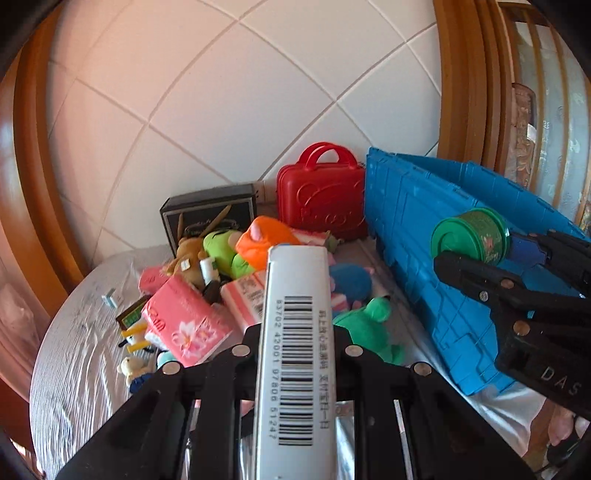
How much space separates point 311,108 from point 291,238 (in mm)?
468

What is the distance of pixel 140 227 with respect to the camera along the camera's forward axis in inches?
27.23

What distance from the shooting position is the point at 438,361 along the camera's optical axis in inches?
12.79

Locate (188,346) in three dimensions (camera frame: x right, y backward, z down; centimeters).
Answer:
(-14.5, -26.8, 13.4)

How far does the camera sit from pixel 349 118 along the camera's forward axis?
0.66 metres

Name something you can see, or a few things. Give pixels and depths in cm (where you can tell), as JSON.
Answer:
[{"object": "round clothed table", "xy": [74, 354]}, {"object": "flat white medicine box", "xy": [297, 332]}, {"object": "blue crate", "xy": [424, 236], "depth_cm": 33.7}]

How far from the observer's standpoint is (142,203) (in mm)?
649

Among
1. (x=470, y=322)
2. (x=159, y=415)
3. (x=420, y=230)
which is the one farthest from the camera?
(x=420, y=230)

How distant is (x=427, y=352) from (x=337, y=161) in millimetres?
582

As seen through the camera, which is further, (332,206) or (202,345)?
(332,206)

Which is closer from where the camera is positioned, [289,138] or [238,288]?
[238,288]

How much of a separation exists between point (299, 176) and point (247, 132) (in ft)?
0.75

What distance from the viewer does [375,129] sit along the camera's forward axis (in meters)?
0.69

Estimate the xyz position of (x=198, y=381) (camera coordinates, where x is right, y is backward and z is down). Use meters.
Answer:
(-0.034, -0.066, 0.047)

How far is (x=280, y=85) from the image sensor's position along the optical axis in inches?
21.94

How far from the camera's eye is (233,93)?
0.54m

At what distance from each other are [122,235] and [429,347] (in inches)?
39.42

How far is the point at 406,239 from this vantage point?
0.40 m
